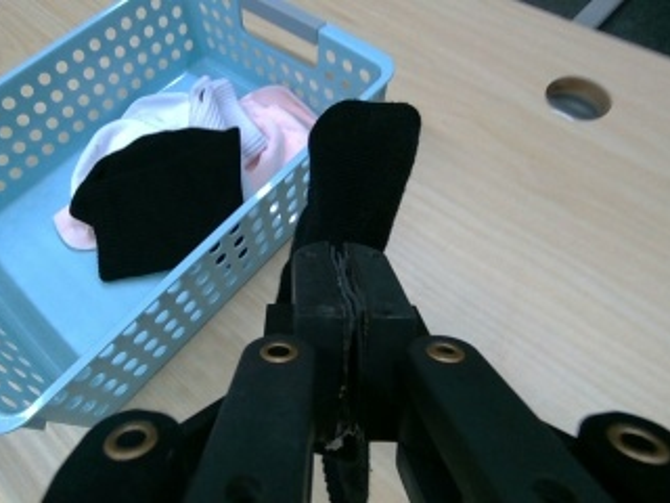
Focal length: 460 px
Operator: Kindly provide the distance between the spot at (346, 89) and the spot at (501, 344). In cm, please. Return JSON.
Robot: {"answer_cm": 19.8}
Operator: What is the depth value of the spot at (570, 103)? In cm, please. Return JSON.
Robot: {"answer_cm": 39.6}
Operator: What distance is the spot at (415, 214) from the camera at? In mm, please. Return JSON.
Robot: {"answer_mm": 333}
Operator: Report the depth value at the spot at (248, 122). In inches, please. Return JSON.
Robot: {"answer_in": 13.3}
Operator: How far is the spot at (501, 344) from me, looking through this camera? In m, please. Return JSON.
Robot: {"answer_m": 0.289}
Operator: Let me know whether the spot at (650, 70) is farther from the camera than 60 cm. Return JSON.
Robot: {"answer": false}
